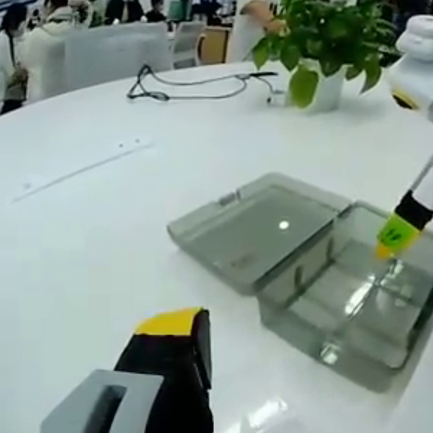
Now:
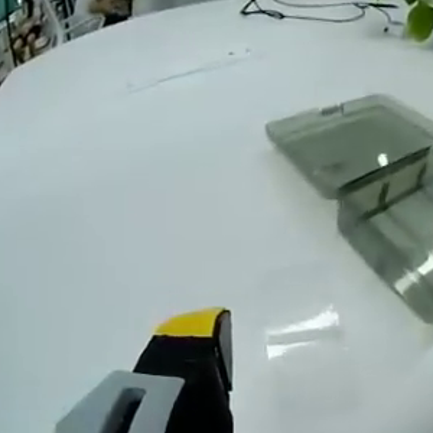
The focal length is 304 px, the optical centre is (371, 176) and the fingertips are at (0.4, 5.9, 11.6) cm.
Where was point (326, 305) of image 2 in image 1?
[272, 397]
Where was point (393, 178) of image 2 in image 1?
[304, 259]
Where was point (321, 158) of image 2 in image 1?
[228, 253]
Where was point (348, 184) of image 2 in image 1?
[263, 276]
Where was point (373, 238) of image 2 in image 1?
[299, 325]
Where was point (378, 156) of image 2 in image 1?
[285, 239]
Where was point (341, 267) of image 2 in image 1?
[275, 359]
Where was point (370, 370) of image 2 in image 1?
out of view
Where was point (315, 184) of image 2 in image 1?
[229, 282]
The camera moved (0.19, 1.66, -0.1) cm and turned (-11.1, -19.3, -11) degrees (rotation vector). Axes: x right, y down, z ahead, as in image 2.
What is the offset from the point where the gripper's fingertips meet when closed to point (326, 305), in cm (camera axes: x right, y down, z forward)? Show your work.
Match in image 1: (272, 397)
Lens distortion: too large to triangulate
Depth by eye ≈ 19.7 cm
Right of the camera ≈ -3.1 cm
Down from the camera ≈ 9.0 cm
Offset = (right, down, depth) − fingertips = (-3.1, 9.0, 19.7) − (0.4, 5.9, 11.6) = (-3.5, 3.1, 8.1) cm
If I closed now, would that point be between the fingertips? no
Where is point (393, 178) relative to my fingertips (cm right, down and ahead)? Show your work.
Match in image 1: (304, 259)
Lens distortion: too large to triangulate
Depth by eye ≈ 26.4 cm
Right of the camera = (x − centre x) × depth / focal length = (393 − 371) × 26.4 / 304 = 1.9 cm
Down from the camera = (y − centre y) × depth / focal length = (178 − 176) × 26.4 / 304 = 0.2 cm
Offset = (right, down, depth) − fingertips = (1.9, 0.2, 26.4) − (0.4, 5.9, 11.6) = (1.5, -5.7, 14.8) cm
If I closed now, would that point be between the fingertips? no
